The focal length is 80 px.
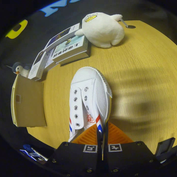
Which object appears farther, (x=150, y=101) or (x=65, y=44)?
(x=65, y=44)

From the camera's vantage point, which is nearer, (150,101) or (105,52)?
(150,101)

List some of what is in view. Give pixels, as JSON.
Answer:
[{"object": "penguin toy", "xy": [21, 69]}, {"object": "box", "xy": [27, 104]}]

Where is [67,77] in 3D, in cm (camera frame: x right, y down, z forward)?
(-8.9, -5.3, 32.0)

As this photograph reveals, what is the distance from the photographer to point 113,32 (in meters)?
0.178

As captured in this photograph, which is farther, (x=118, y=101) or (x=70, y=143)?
(x=118, y=101)

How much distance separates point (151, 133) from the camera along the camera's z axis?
12.3cm

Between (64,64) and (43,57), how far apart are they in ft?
0.618

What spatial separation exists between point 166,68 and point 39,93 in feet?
1.819

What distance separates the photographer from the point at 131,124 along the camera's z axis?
16.0cm

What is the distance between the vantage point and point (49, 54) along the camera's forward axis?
0.442m

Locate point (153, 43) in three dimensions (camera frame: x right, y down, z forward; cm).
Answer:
(22.7, -20.1, 17.9)

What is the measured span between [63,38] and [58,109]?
0.366 meters

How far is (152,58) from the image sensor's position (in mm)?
173

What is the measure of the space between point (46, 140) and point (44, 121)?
0.464 feet

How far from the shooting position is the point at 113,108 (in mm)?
197

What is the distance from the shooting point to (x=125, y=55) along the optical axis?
0.724 feet

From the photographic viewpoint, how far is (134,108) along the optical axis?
0.169 meters
